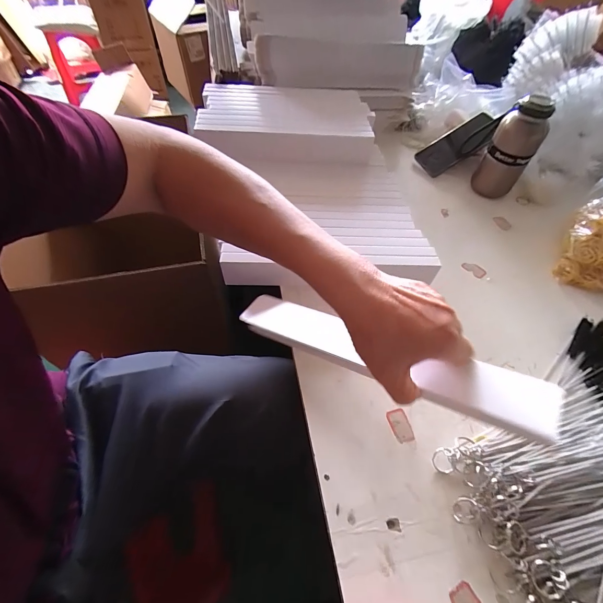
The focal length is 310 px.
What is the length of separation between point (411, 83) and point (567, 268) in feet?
1.655

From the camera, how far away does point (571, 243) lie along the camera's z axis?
0.491 metres

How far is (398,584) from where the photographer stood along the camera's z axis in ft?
0.917

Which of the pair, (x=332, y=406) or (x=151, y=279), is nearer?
(x=332, y=406)

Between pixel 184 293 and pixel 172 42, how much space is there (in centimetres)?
172.0

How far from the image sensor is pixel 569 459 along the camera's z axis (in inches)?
12.57

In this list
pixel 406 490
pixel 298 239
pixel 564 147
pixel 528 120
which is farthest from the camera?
pixel 564 147

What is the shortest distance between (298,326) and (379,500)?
0.200 m

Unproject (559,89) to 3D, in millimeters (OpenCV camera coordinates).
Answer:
(451, -370, 546)

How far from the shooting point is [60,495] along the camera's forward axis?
308 mm

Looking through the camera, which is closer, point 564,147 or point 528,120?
point 528,120

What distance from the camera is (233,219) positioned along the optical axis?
0.277 m

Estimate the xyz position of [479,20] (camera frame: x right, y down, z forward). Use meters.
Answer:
(0.434, -0.684, 0.760)

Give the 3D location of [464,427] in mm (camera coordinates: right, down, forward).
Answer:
(187, 145, 359)

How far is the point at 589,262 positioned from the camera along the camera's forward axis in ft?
1.533

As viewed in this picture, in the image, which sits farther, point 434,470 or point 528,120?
point 528,120

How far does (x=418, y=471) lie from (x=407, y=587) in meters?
0.096

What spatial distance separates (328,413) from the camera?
0.360 metres

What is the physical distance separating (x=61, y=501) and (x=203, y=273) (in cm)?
38.9

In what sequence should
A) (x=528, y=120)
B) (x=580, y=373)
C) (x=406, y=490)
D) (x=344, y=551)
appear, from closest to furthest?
(x=344, y=551)
(x=406, y=490)
(x=580, y=373)
(x=528, y=120)

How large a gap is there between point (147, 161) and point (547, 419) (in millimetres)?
401

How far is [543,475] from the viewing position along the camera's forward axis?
31.3cm

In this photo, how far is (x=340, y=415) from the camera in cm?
35.9
